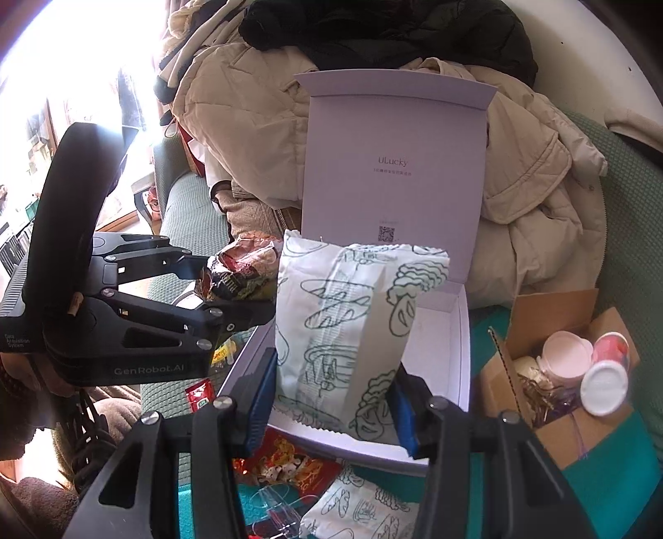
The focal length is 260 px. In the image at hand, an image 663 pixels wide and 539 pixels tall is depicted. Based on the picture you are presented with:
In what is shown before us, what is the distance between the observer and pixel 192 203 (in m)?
0.65

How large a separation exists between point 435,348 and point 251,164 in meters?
0.33

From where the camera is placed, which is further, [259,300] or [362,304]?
[259,300]

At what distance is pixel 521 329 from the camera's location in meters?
0.17

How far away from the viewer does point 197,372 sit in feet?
0.33

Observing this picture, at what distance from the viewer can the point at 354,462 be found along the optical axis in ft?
0.64

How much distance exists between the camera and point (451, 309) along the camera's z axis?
316 millimetres

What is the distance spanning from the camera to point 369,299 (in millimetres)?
89

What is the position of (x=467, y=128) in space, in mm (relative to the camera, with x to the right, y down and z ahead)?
(162, -184, 223)

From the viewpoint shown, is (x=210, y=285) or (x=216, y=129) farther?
(x=216, y=129)

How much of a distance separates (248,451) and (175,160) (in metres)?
1.15

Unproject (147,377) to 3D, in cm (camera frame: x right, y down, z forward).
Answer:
(-7.7, 3.9, 8.3)

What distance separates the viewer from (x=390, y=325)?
8.8cm

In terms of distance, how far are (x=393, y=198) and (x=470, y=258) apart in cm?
11.9

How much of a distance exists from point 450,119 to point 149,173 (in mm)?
1348

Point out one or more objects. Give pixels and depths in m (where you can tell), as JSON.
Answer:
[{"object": "cardboard box", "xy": [557, 438]}, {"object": "white bread-print packet", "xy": [343, 327], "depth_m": 0.091}, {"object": "red foil packet", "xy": [289, 464], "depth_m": 0.179}]

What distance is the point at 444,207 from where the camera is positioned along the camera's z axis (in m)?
0.27

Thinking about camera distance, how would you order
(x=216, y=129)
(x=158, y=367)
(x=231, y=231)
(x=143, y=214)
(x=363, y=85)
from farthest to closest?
(x=143, y=214)
(x=231, y=231)
(x=216, y=129)
(x=363, y=85)
(x=158, y=367)
